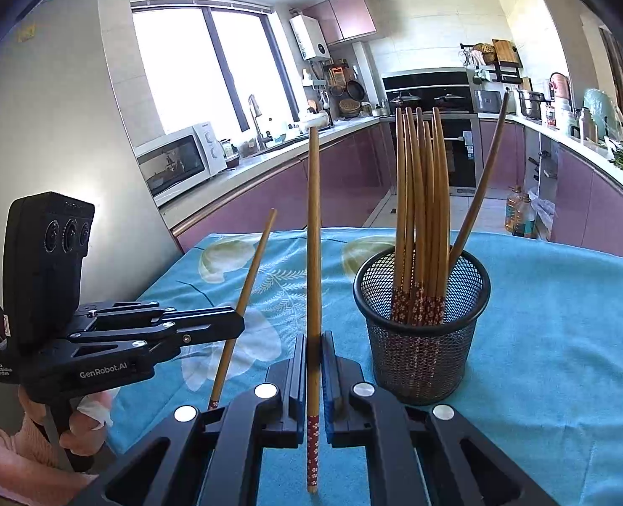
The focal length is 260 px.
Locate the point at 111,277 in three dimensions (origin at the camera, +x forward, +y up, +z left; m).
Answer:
(0.434, -0.040, 0.431)

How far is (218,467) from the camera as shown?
0.138 feet

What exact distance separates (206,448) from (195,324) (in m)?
0.091

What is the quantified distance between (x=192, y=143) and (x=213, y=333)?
0.977 metres

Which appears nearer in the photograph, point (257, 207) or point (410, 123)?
point (410, 123)

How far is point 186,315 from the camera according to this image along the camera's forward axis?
14.4 cm

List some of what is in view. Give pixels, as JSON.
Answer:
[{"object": "blue tablecloth", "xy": [562, 344]}]

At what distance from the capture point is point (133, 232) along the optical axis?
484 mm

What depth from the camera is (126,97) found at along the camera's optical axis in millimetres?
857

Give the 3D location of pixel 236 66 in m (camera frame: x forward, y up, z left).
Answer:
(1.572, 1.481, 0.576)

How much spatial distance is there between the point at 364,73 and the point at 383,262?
9.536ft

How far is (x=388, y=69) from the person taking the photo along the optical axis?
2152 millimetres

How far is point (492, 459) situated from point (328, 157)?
148.9 cm

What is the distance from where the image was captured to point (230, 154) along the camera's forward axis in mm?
1445

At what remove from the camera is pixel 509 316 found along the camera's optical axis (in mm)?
195

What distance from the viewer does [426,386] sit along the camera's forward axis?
0.150m

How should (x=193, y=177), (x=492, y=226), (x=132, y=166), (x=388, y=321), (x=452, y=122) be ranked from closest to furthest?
(x=388, y=321) → (x=132, y=166) → (x=193, y=177) → (x=492, y=226) → (x=452, y=122)
